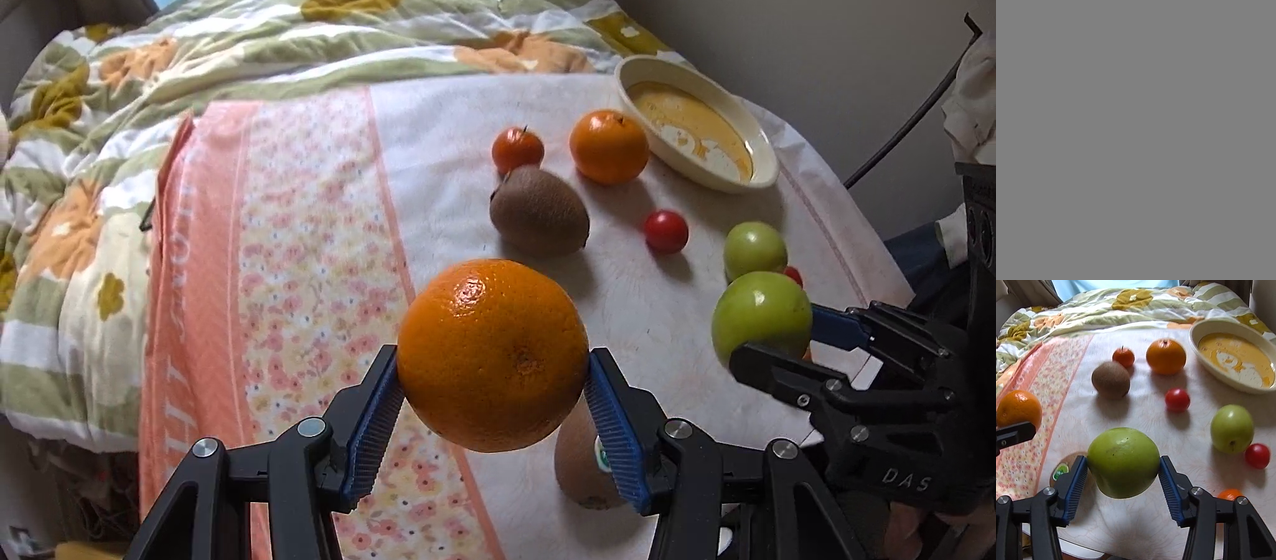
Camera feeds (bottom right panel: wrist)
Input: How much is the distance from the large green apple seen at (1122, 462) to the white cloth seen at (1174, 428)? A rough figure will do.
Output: 117 millimetres
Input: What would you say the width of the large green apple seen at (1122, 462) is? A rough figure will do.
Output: 48 millimetres
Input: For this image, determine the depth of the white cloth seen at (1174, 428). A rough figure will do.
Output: 195 millimetres
